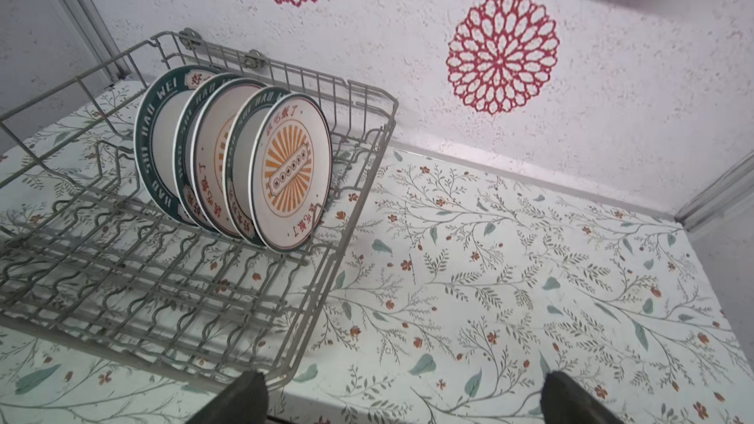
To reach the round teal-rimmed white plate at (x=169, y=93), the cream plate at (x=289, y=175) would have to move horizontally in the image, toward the left.
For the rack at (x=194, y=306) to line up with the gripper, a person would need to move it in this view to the right.
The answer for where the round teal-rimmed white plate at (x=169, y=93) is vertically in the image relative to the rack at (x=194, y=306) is up.
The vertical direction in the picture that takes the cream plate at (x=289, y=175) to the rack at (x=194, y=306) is down.
